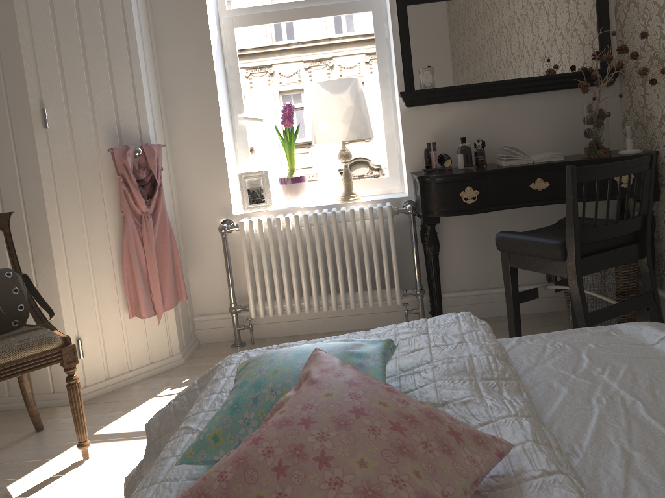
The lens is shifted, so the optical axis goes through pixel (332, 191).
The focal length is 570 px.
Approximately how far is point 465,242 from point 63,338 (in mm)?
1970

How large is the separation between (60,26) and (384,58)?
5.40 ft

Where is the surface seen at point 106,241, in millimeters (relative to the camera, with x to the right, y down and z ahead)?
(-1043, 232, 2649)

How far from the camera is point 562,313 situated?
3010 millimetres

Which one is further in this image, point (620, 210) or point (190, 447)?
point (620, 210)

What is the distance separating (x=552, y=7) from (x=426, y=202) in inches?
48.0

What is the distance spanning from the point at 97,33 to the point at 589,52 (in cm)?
241

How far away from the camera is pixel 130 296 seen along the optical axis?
2.68 m

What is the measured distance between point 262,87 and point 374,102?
65cm

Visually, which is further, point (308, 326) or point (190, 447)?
point (308, 326)

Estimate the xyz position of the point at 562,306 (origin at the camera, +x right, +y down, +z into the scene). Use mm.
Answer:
(1220, 612, 3046)

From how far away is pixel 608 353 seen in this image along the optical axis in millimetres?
1310

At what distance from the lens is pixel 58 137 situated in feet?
8.24

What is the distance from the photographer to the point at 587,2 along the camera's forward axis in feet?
9.53

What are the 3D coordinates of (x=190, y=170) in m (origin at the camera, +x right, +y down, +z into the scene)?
(-0.76, -0.11, 3.09)

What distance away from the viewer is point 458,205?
2613 millimetres

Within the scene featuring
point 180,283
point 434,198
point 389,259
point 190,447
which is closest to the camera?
point 190,447

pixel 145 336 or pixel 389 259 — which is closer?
pixel 145 336

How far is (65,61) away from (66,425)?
1.55 meters

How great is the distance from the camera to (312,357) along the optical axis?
1010 millimetres

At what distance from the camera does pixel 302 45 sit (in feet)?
10.7

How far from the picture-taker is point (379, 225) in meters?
2.91

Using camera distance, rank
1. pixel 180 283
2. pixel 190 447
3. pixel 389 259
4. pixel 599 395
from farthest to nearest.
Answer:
pixel 389 259 > pixel 180 283 > pixel 599 395 > pixel 190 447
